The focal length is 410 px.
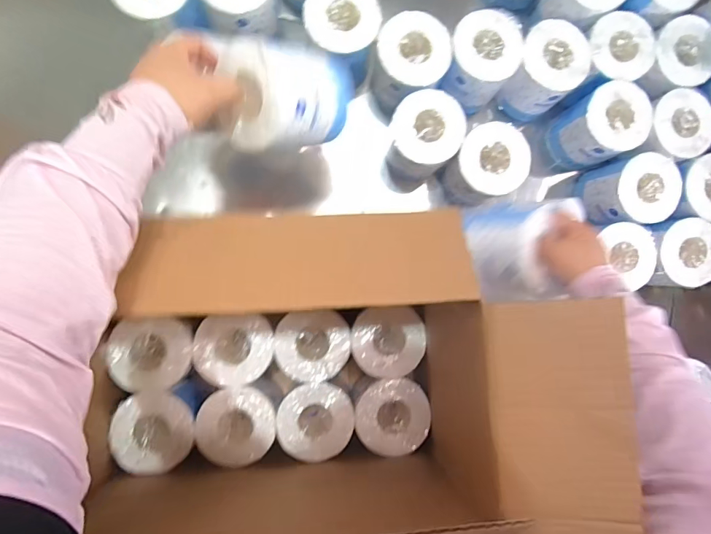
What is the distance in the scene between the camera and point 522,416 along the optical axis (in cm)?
32.2

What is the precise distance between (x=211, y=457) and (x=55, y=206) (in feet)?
1.192

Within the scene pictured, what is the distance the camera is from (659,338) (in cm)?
37.7

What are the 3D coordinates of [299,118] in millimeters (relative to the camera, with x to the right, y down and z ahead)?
(-54, -143, 404)

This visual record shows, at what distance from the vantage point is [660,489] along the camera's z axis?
30.9 cm

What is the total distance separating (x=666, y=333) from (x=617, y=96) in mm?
368

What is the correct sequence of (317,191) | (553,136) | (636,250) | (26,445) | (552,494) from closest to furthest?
(26,445) → (552,494) → (636,250) → (553,136) → (317,191)

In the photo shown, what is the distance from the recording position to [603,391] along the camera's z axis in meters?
0.304

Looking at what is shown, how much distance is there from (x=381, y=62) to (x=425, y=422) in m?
0.472

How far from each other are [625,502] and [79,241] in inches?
16.64

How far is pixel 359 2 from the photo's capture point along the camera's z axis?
547 mm

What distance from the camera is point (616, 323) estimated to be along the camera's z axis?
0.299 metres

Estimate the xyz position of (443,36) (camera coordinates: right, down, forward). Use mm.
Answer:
(118, -307, 553)

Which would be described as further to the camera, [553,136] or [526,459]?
[553,136]

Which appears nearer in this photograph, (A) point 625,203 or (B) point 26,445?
(B) point 26,445

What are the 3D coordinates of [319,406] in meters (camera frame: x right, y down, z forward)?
(-0.045, 0.180, 0.526)

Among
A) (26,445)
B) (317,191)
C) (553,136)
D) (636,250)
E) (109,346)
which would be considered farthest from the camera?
(317,191)

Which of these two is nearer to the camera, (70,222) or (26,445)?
(26,445)

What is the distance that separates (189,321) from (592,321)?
1.488 feet

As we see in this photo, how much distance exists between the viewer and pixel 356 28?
55.0 centimetres

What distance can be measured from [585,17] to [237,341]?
2.138 ft

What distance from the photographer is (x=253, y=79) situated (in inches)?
15.37

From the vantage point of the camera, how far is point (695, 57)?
0.580 metres
